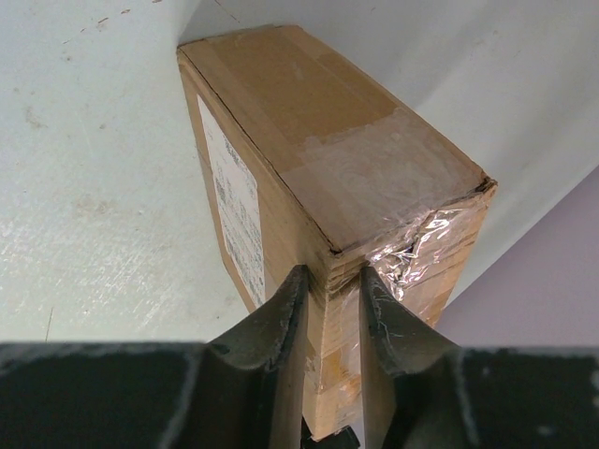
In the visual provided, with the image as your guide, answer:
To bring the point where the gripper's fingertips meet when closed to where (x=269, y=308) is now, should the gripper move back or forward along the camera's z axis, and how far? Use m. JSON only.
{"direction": "back", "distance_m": 0.046}

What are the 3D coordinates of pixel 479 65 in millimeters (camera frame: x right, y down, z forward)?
(163, -145, 349)

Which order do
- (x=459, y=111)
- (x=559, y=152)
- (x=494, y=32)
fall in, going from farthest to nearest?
(x=559, y=152), (x=459, y=111), (x=494, y=32)

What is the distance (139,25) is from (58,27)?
35mm

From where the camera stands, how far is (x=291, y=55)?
0.208 m

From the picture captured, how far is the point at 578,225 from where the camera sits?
0.732 meters

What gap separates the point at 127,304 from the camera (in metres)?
0.341

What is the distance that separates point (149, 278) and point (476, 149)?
1.197 ft

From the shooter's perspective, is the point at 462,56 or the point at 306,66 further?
the point at 462,56

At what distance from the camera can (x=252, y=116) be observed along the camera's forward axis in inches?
6.70

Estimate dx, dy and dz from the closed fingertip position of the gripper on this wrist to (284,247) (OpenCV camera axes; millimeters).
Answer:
(-18, -9, 13)

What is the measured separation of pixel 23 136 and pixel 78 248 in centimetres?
8.7

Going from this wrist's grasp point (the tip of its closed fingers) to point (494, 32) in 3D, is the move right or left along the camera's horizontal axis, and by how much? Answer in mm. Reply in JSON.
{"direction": "right", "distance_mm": 156}

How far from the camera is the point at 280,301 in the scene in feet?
0.356

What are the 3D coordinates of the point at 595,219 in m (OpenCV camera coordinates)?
(0.571, -0.010, 0.717)

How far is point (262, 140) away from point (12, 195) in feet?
0.539

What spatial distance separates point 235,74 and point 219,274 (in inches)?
8.51

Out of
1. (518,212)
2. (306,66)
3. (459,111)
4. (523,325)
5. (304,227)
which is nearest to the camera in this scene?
(304,227)

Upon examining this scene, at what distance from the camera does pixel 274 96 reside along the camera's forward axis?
0.592 ft

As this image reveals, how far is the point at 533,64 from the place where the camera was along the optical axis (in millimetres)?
388

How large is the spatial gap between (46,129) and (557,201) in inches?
31.28

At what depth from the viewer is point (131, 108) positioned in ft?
0.769

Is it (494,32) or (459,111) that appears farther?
(459,111)

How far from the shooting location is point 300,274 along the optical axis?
5.30 inches

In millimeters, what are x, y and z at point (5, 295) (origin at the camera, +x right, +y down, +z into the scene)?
(-190, 46, 279)

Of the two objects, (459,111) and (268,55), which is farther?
(459,111)

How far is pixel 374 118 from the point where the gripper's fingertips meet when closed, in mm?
68
